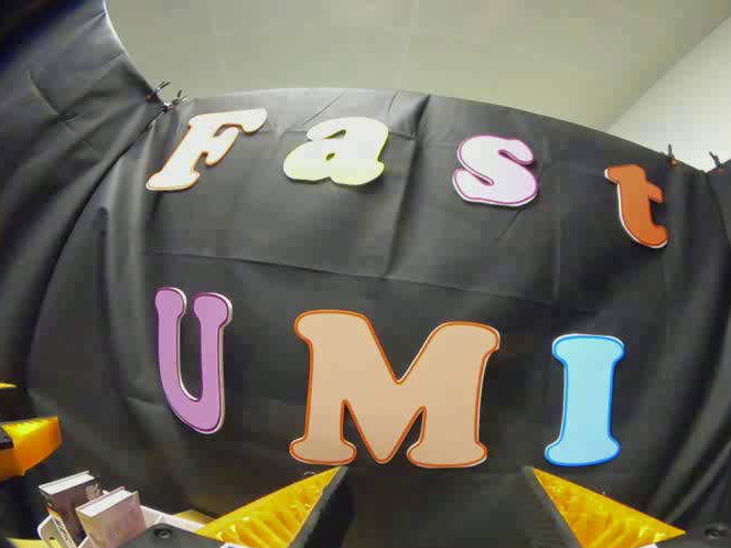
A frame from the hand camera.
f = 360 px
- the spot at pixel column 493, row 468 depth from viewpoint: 53.6 cm
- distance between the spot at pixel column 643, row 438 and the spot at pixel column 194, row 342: 98.6 cm
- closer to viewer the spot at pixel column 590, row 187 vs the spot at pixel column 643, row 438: the spot at pixel column 643, row 438
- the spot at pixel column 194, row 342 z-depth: 67.6 cm
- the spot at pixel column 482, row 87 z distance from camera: 202.7 cm
